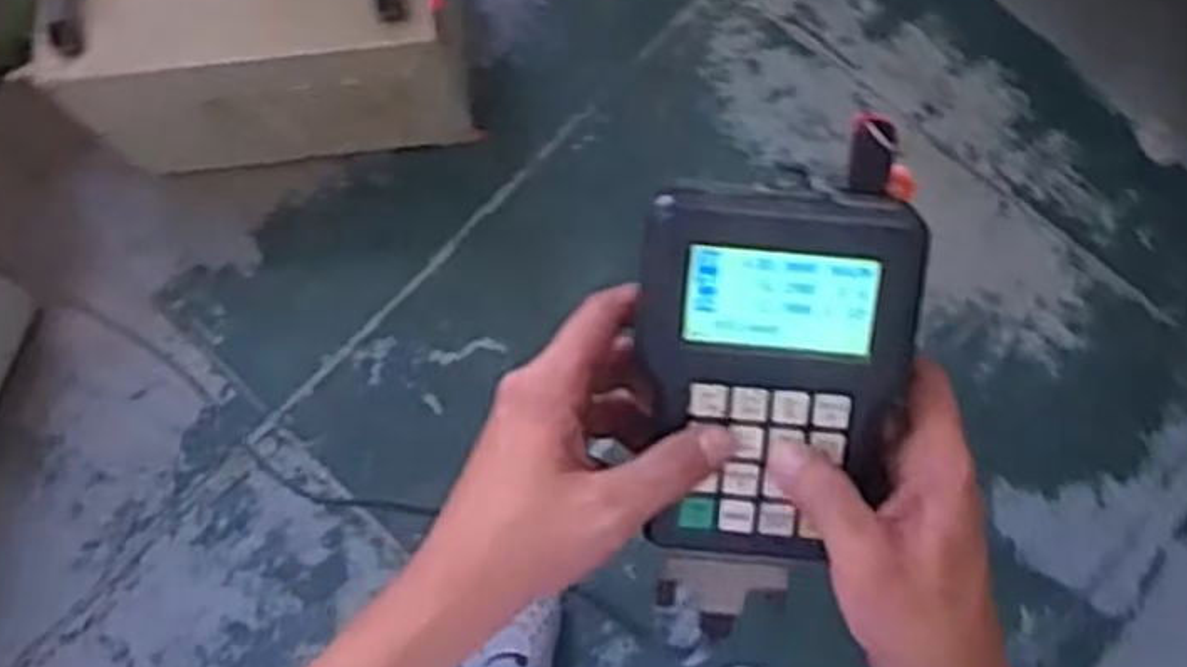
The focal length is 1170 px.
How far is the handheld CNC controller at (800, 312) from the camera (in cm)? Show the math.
Edge pixels: (889, 122), (654, 544)
Physical span: about 19.3 cm
Span in the image = sqrt((889 - 654)^2 + (544 - 122)^2) = 483 px
Depth = focal length * physical span / span in the image = 1170 * 19.3 / 483 = 46.8 cm
